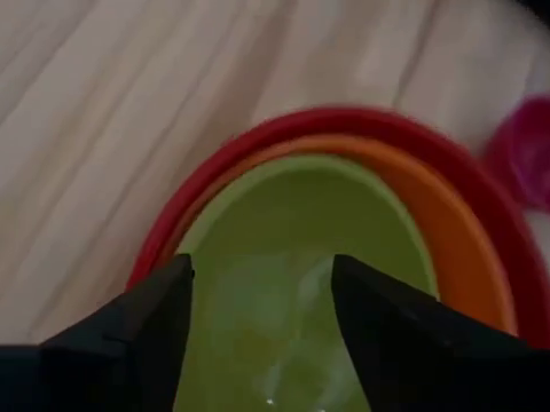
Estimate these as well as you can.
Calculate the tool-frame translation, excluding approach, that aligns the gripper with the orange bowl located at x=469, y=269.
right 0.142m, then down 0.064m

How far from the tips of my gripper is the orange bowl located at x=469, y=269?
about 0.194m

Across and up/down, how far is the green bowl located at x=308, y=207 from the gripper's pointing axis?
right 0.035m, then down 0.023m

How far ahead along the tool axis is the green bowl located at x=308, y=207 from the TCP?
about 0.123m

